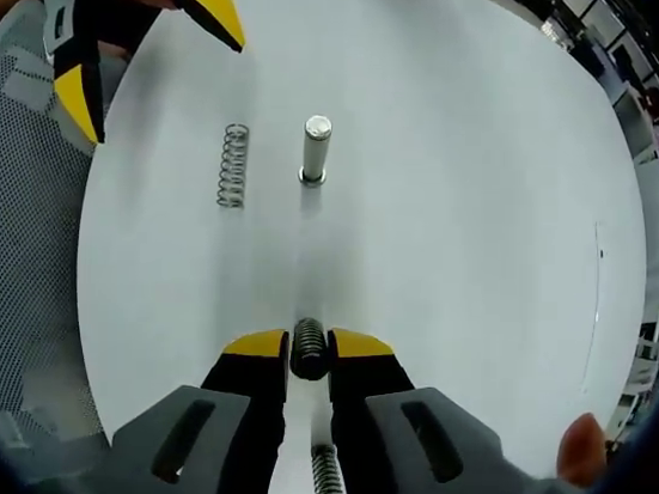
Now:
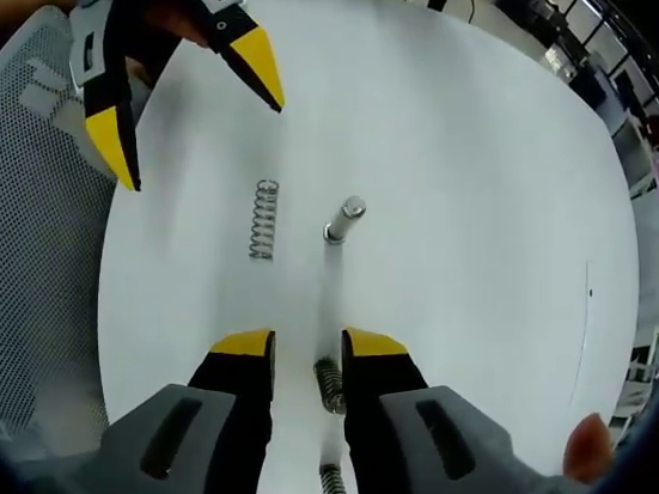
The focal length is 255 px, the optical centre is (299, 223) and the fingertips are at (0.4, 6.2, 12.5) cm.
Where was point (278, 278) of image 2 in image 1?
[250, 229]
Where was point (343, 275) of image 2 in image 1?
[323, 222]
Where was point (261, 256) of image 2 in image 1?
[231, 204]
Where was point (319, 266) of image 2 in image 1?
[295, 212]
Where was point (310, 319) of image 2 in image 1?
[287, 276]
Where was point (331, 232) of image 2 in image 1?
[306, 173]
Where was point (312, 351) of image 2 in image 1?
[292, 314]
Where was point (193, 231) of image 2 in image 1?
[163, 186]
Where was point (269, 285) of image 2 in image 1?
[242, 237]
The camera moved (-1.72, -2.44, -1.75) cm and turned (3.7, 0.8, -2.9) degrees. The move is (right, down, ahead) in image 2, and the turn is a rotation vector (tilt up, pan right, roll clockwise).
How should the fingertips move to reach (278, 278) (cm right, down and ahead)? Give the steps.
Match in image 1: (250, 229)
Lens distortion: small
With the camera's turn undone = (250, 229) rotated by (-3.7, -0.8, 2.9) degrees = (245, 243)
Parallax in y = 243 - 278 = -35 px
Pixels from centre = 243 - 223 = 20 px
Depth = (focal length * move down - pixels from centre * move ahead) / parallax = (255 * (-2.44) - 20 * (-1.75)) / (-35) = (-622.2 - (-35)) / (-35) = -587.2 / (-35) = 16.8 cm
Right of the camera = (x - centre x) * depth / focal length = (278 - 299) * 16.8 / 255 = -1.4 cm
Down from the camera = (y - centre y) * depth / focal length = (278 - 223) * 16.8 / 255 = 3.6 cm
From the fingertips = (right, down, depth) - fingertips = (-1.4, 3.6, 16.8) - (0.4, 6.2, 12.5) = (-1.8, -2.6, 4.3) cm
Between the fingers? no
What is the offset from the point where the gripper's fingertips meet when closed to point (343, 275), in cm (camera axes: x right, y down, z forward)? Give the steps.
Match in image 1: (323, 222)
Lens distortion: small
With the camera's turn undone = (323, 222) rotated by (-3.7, -0.8, 2.9) degrees = (319, 240)
Parallax in y = 240 - 275 = -35 px
Pixels from centre = 240 - 223 = 17 px
Depth = (focal length * move down - pixels from centre * move ahead) / parallax = (255 * (-2.44) - 17 * (-1.75)) / (-35) = (-622.2 - (-29.75)) / (-35) = -592.45 / (-35) = 16.9 cm
Right of the camera ~ 3.0 cm
Down from the camera ~ 3.6 cm
From the fingertips = (right, down, depth) - fingertips = (3.0, 3.6, 16.9) - (0.4, 6.2, 12.5) = (2.6, -2.6, 4.4) cm
Between the fingers? no
